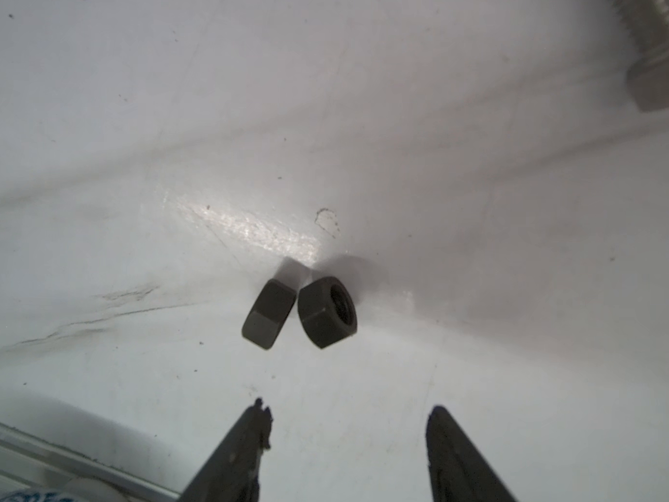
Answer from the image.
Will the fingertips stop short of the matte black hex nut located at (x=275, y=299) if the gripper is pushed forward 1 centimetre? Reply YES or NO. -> YES
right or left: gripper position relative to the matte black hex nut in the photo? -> right
